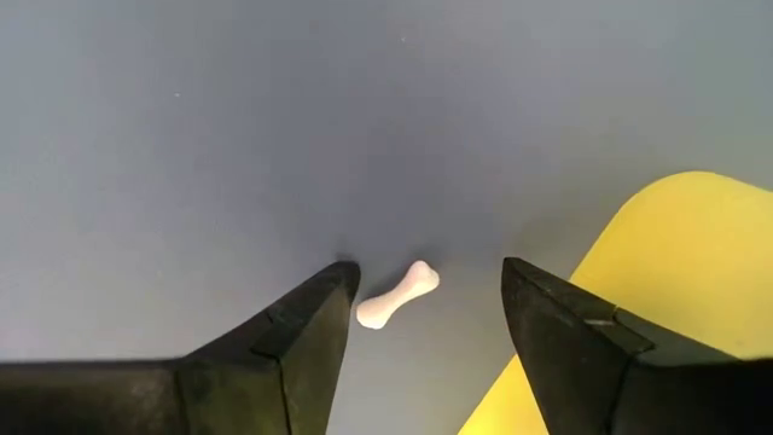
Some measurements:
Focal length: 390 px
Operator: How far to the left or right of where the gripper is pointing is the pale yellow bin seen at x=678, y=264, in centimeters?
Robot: right: 5.9 centimetres
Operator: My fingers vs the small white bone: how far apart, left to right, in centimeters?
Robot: left: 0.2 centimetres
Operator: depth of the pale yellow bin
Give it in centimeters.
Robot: 9.2 centimetres
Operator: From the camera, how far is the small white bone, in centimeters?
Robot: 10.1 centimetres
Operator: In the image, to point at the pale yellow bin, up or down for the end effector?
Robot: up
